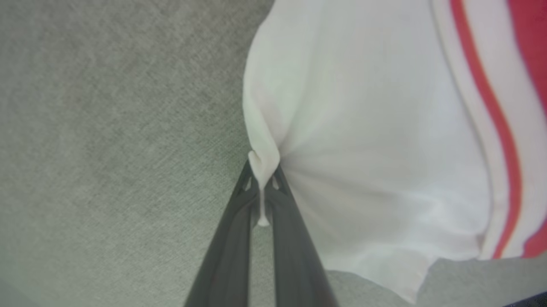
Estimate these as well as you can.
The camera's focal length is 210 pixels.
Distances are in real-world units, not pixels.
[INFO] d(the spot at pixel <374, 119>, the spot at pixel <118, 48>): 10.1 cm
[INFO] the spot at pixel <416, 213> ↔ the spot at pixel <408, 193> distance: 1.3 cm
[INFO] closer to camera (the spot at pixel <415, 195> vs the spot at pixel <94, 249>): The spot at pixel <415, 195>
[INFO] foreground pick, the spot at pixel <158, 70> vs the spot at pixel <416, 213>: The spot at pixel <158, 70>
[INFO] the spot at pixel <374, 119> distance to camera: 8.2 cm
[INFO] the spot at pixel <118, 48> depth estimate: 7.5 cm
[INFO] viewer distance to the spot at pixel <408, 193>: 9.4 cm
